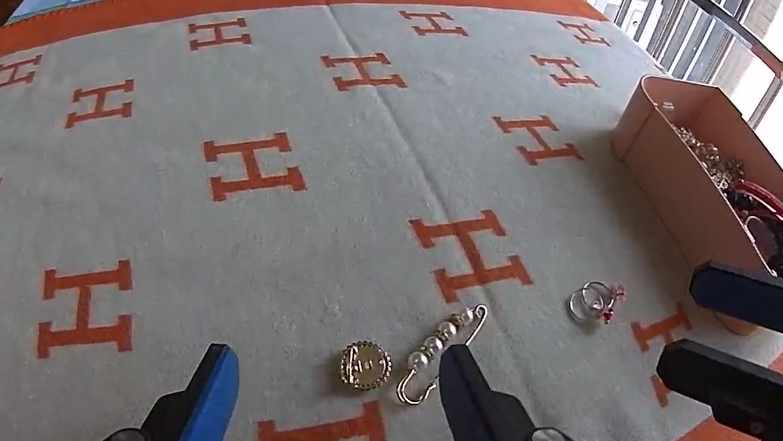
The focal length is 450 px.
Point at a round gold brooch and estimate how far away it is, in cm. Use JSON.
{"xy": [365, 366], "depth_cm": 16.2}
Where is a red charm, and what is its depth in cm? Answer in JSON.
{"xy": [594, 302], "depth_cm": 18.7}
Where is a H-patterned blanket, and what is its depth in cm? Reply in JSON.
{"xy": [221, 238], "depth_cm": 19.6}
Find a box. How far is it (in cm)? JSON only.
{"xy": [652, 135], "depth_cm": 22.2}
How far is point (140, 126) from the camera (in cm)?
23.9
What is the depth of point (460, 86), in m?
0.284
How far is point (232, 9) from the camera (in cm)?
33.5
